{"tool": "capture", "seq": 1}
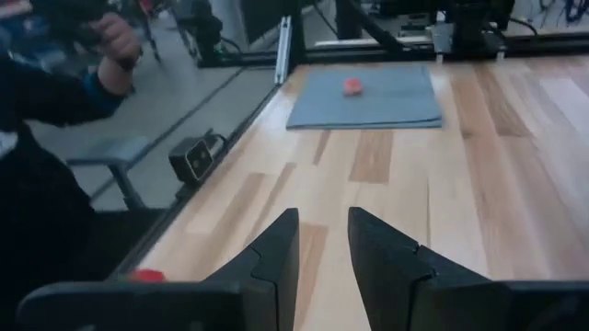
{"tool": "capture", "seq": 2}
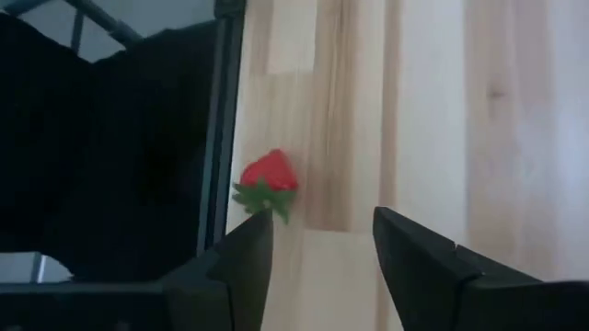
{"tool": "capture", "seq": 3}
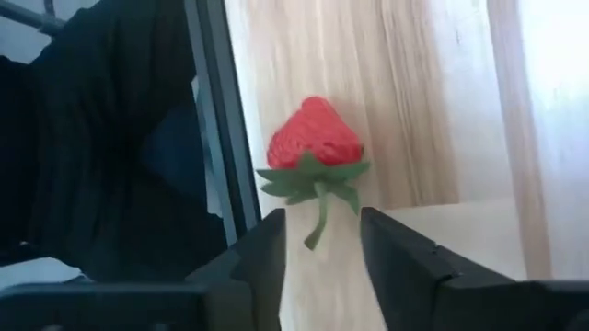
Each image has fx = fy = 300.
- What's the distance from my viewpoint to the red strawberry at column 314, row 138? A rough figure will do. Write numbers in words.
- Three inches
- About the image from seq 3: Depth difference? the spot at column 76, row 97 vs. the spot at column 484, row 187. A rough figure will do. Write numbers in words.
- Eight inches
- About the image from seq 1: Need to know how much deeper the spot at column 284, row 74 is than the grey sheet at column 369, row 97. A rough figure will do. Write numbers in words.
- Five inches
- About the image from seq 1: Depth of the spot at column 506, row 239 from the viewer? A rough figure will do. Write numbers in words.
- Ten inches
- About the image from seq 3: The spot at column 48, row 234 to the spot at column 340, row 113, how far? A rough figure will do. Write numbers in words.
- Fourteen inches
